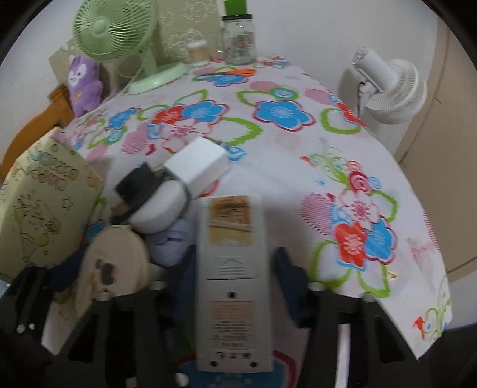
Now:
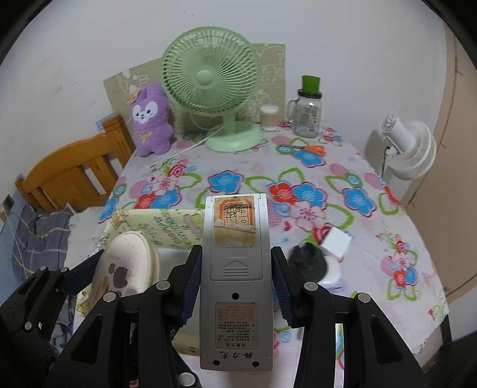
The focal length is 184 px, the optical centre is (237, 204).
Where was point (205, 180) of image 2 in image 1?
[107, 121]
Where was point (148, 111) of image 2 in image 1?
[79, 73]
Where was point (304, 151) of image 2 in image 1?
[226, 75]
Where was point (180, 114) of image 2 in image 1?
[112, 70]
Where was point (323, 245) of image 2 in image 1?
[167, 165]
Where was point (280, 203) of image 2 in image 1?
[155, 124]
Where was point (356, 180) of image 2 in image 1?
[287, 94]
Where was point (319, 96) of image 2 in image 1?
[247, 16]
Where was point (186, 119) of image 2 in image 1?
[119, 73]
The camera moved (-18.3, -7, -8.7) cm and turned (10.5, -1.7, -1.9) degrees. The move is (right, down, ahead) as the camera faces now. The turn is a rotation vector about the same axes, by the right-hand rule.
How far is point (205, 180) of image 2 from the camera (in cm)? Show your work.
Same point in image 1: (107, 121)
Lens distortion: too large to triangulate
Depth by eye ≈ 40.3 cm
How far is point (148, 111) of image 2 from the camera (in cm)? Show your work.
Same point in image 1: (79, 73)
Lens distortion: too large to triangulate
Depth by eye ≈ 43.7 cm
